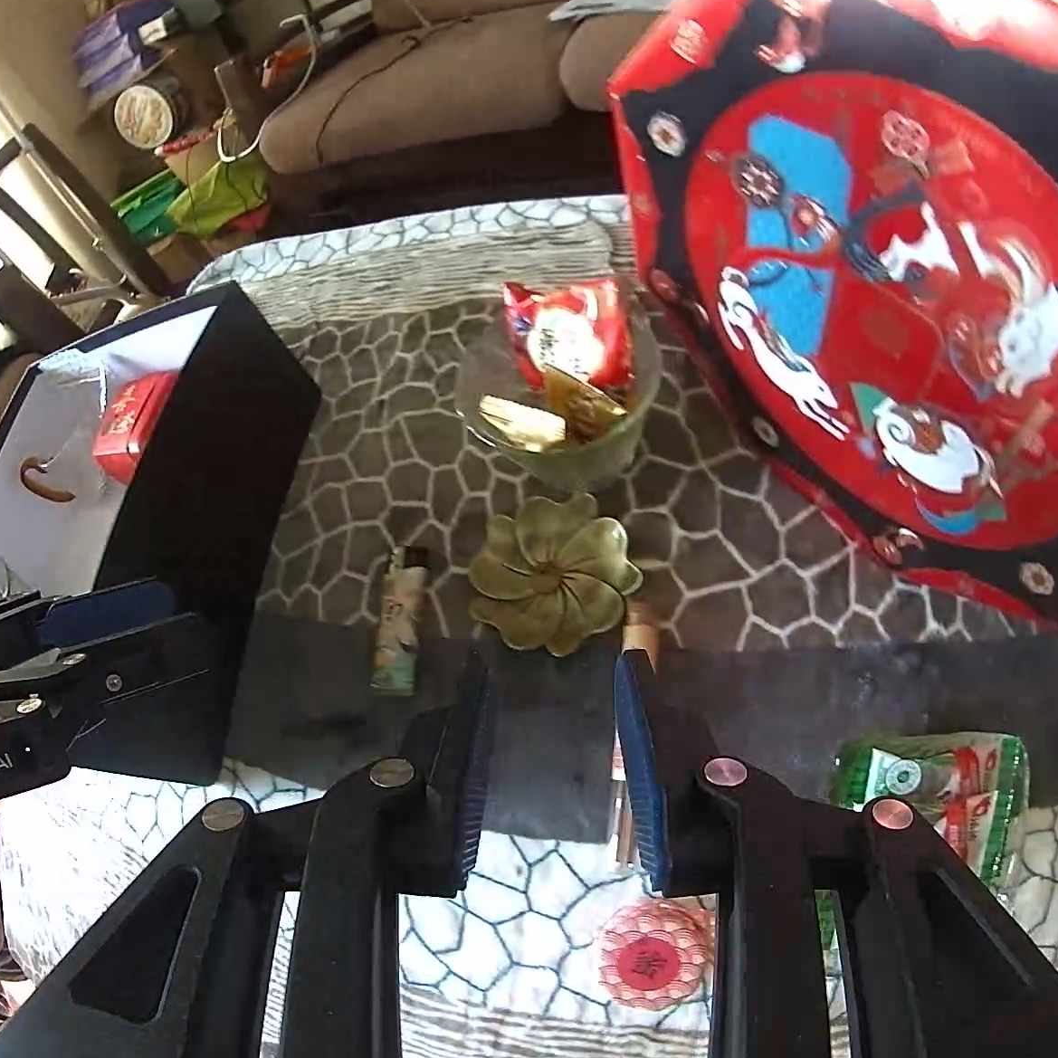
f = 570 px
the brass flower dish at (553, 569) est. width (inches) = 4
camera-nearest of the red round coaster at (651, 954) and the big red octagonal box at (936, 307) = big red octagonal box
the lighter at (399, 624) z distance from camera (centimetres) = 29
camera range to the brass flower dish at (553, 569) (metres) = 0.29
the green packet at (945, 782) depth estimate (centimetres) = 18
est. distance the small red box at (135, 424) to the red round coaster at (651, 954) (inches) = 17
